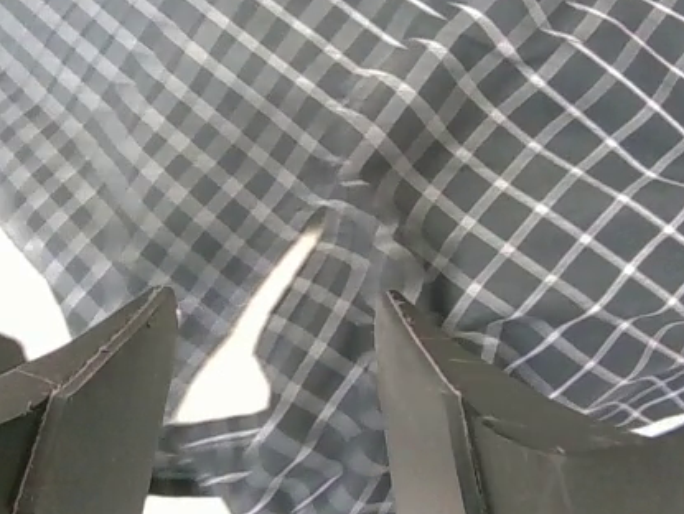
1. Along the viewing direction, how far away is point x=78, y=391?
3.3 inches.
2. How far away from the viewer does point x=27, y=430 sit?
2.8 inches.
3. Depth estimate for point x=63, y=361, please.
3.8 inches.
